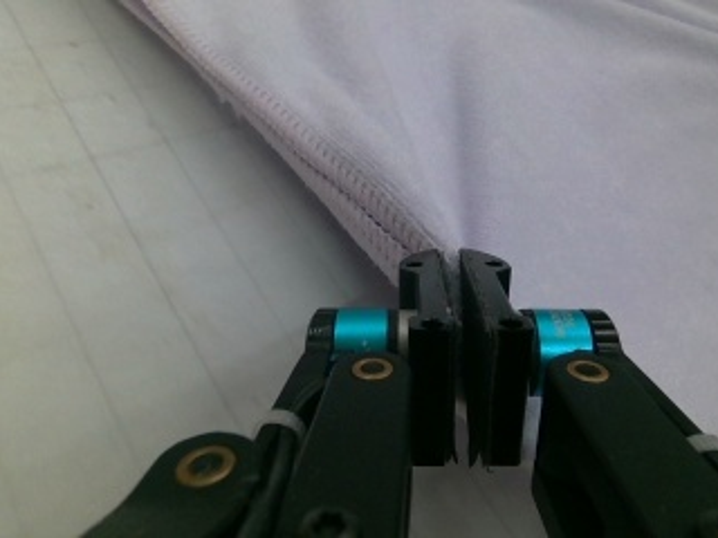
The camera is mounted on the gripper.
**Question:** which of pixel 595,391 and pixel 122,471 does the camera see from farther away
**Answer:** pixel 122,471

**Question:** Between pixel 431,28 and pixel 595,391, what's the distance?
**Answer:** 7.4 inches

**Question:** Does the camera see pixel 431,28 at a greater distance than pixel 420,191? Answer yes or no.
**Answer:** yes

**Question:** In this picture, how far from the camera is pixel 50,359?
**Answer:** 4.3 inches

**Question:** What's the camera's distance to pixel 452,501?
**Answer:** 4.5 inches

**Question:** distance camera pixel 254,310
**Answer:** 5.0 inches

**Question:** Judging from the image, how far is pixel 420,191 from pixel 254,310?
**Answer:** 2.2 inches

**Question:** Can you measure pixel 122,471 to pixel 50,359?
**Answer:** 1.2 inches

